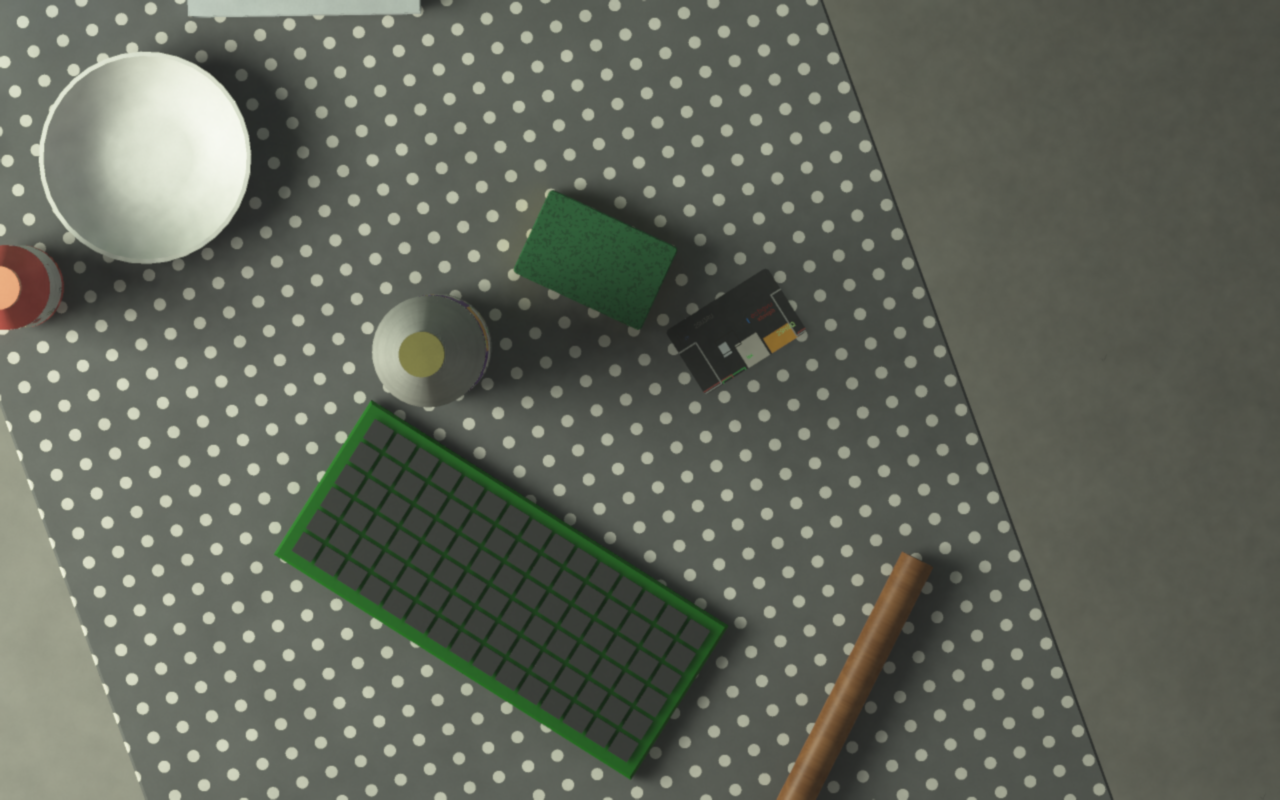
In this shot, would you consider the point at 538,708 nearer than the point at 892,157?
Yes

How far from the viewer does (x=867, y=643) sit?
3855 millimetres

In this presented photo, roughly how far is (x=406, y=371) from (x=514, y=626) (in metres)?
0.346

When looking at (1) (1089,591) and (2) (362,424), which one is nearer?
(2) (362,424)

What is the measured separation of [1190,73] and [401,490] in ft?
3.233

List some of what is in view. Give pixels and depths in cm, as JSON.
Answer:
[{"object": "sponge", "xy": [595, 259], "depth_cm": 384.7}, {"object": "card", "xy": [736, 331], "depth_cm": 387.3}]

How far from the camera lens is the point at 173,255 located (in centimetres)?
383.5

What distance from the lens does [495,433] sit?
3876 millimetres

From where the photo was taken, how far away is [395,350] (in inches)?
143.59

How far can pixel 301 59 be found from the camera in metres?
3.869

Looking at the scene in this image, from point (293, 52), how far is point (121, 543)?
0.371m

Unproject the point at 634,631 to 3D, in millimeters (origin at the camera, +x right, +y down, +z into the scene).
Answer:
(-4, 165, 3862)

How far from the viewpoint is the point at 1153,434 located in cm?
454.7

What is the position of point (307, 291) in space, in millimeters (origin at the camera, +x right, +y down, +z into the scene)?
(-237, -77, 3873)

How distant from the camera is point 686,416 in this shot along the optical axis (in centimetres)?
387.5

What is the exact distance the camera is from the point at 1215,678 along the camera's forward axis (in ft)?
14.935

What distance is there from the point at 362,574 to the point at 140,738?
0.654ft
